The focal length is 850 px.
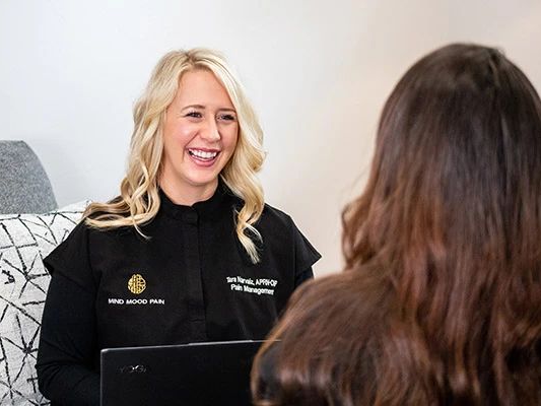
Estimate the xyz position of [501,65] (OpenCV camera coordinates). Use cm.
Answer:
(27, -16, 98)

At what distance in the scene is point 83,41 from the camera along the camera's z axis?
8.14ft

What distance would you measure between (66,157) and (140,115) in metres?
0.62

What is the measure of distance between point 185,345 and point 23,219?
73 centimetres

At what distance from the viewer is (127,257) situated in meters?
1.92

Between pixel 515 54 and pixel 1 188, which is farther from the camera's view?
pixel 515 54

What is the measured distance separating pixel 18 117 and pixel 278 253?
913 millimetres

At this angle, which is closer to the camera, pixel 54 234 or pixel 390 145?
pixel 390 145

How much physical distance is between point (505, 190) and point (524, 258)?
83 millimetres

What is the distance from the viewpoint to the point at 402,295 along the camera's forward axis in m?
0.97

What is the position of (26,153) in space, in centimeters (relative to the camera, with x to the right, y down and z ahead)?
(-66, -13, 230)

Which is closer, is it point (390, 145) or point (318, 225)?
point (390, 145)

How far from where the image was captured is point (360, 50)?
301cm

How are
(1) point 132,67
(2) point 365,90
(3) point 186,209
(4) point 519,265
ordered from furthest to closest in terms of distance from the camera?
1. (2) point 365,90
2. (1) point 132,67
3. (3) point 186,209
4. (4) point 519,265

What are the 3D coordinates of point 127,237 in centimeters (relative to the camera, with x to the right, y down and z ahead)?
(-33, 8, 195)

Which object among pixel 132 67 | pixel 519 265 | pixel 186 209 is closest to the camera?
pixel 519 265

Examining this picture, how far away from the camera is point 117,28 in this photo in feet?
8.29

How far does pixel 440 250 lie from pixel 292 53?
6.50 feet

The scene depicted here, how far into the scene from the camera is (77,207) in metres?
2.21

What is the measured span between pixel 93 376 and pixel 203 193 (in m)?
0.49

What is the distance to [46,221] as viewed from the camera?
6.85 ft

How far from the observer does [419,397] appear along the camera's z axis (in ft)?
3.15

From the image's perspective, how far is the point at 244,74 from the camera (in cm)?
277
